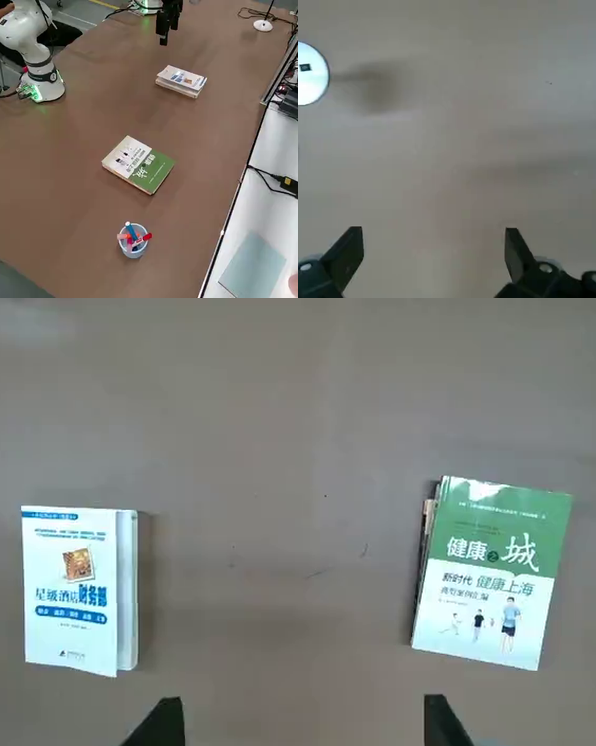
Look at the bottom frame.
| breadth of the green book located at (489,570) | 7.2 inches |
